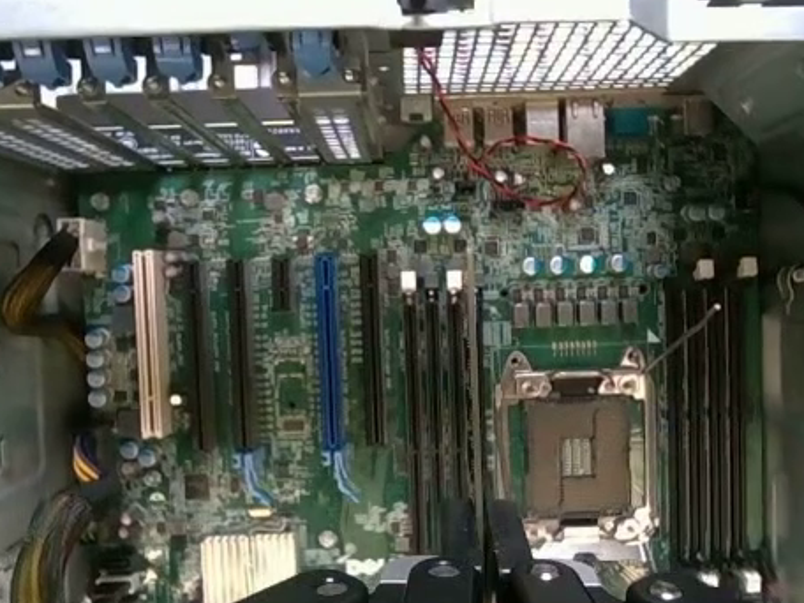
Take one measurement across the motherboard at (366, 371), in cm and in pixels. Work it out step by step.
Actual span ~ 31.9 cm
Opposite edges: (90, 406), (757, 324)
Apparent span = sqrt((757 - 90)**2 + (406 - 324)**2) = 672 px
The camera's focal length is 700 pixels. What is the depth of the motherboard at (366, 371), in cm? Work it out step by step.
Distance = focal length * actual span / apparent span = 700 * 31.9 / 672 = 33.2 cm
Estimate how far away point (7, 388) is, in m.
0.279
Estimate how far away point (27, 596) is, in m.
0.249
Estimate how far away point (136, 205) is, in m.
0.327
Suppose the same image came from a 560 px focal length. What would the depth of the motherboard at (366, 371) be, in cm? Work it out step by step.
Distance = focal length * actual span / apparent span = 560 * 31.9 / 672 = 26.6 cm
